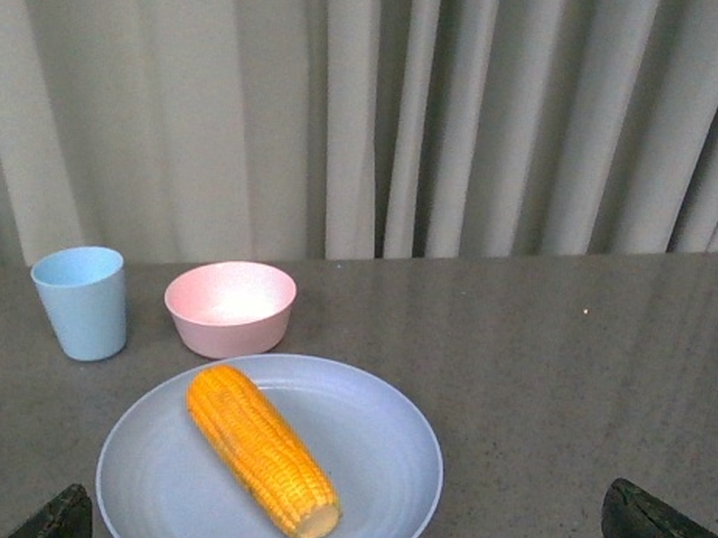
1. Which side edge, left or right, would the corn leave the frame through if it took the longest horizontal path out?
Right
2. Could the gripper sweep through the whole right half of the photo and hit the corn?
No
